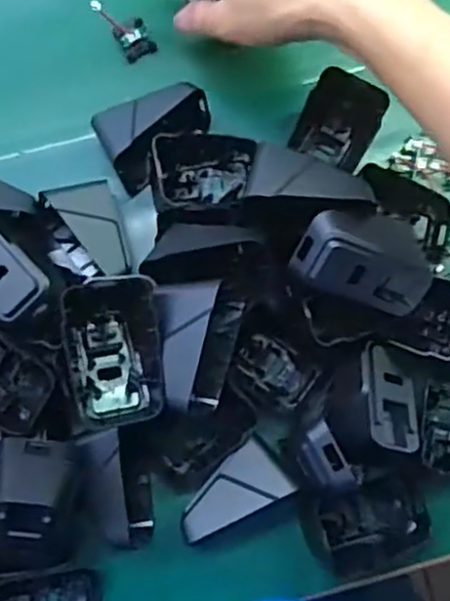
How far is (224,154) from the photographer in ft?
1.374

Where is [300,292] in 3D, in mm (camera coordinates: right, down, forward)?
(39, -4, 360)

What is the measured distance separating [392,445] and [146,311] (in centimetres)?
14.8

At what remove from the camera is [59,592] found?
387mm

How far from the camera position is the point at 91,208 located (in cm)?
38.6

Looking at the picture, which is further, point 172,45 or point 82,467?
point 172,45

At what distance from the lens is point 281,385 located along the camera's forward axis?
1.342 ft

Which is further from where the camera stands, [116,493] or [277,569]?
[277,569]

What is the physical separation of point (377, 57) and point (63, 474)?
0.821 feet

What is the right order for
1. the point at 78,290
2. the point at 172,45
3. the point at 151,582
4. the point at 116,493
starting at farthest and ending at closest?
1. the point at 172,45
2. the point at 151,582
3. the point at 116,493
4. the point at 78,290

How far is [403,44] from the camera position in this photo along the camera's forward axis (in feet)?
0.997

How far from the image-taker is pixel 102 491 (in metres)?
0.360

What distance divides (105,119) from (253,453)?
0.207 meters

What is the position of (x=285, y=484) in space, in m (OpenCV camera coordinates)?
(0.031, 0.096, 0.361)

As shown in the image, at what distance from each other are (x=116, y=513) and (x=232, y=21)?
26.7cm

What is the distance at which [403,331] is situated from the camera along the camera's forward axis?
38.8 centimetres

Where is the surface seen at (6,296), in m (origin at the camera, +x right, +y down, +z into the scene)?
(-0.116, -0.002, 0.367)

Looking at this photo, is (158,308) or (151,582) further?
(151,582)

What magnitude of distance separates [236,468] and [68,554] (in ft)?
0.327

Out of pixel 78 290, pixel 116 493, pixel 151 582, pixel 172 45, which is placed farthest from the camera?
pixel 172 45

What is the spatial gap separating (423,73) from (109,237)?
7.28 inches

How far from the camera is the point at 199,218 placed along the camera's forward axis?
1.261ft

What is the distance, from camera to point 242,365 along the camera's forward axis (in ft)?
1.317
